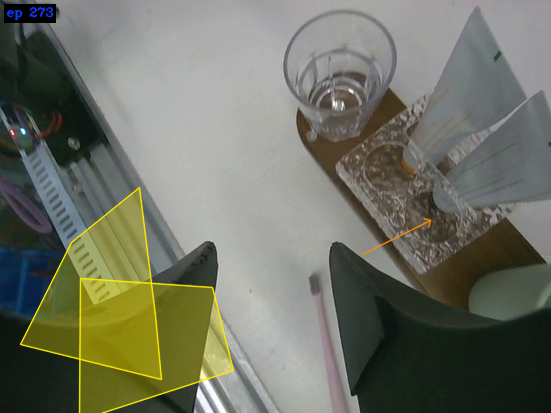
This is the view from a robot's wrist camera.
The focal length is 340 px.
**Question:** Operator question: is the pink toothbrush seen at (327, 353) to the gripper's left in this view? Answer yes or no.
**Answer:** No

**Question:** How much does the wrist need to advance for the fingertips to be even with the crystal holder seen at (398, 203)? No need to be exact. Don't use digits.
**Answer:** Seven centimetres

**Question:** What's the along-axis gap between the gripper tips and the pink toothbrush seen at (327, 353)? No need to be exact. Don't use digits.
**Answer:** Two centimetres

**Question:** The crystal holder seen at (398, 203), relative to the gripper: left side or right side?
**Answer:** Right

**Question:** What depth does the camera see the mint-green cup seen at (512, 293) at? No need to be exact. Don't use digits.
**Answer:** Twenty centimetres

